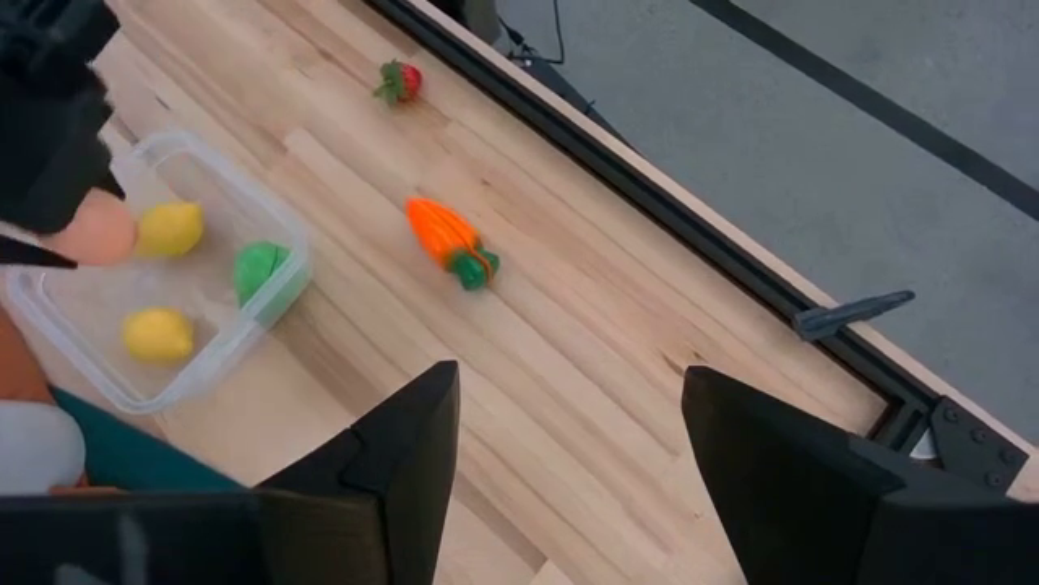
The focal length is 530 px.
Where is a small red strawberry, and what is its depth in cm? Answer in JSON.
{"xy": [401, 78], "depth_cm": 45.7}
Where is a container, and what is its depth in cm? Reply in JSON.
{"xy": [77, 303], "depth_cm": 44.1}
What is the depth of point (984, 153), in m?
1.31
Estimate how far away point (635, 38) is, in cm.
145.9
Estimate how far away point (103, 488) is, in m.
0.38
